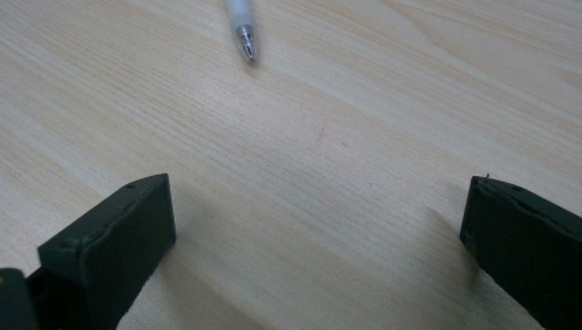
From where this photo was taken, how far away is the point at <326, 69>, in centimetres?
Estimated at 13.2 centimetres.

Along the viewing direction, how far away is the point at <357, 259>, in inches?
Roughly 3.8 inches.

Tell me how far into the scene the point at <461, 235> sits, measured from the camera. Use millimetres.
The depth is 98 millimetres.

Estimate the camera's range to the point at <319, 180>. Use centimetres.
I'd estimate 10.8 centimetres.

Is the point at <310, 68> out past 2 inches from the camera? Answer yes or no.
Yes

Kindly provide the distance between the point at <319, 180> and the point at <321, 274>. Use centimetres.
3.2 centimetres

